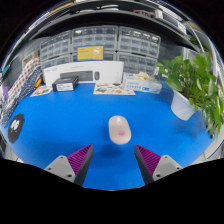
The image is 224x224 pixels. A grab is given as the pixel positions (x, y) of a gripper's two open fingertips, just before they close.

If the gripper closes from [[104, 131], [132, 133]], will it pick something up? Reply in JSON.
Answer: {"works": true}

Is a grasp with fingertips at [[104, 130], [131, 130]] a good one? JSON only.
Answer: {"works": true}

